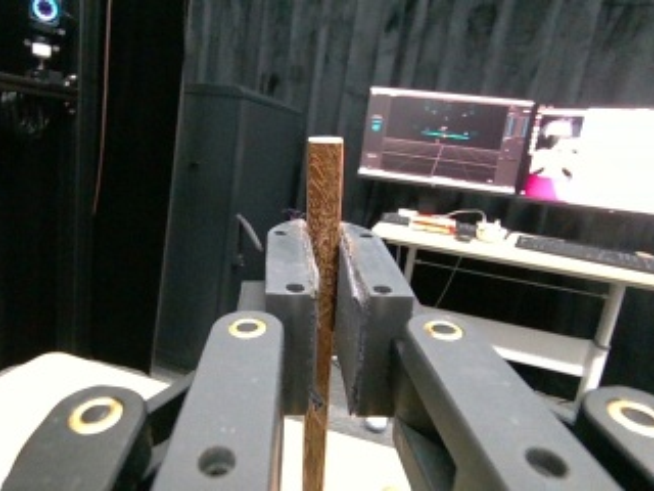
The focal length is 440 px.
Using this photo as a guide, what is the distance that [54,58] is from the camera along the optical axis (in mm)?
1184

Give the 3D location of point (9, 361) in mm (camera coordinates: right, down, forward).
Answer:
(-1021, 372, 1319)

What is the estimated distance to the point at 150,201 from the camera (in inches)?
54.94

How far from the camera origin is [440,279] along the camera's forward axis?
6.607 feet

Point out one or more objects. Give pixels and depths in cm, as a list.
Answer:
- single brown wooden chopstick [321,215]: 9.8 cm

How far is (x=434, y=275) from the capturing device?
2.015 m

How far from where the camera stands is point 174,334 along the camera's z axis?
1.657 m

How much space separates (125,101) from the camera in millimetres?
1335

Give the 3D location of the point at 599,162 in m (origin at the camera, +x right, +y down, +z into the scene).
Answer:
(0.948, -0.290, 1.649)

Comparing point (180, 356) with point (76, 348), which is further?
point (180, 356)

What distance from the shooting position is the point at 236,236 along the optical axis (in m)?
1.592

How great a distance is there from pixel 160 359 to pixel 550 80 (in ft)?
6.335

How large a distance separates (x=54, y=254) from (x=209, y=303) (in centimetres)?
55.4

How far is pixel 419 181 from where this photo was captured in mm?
1824

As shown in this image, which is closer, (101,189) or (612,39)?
(101,189)

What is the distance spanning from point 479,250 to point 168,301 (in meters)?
1.111
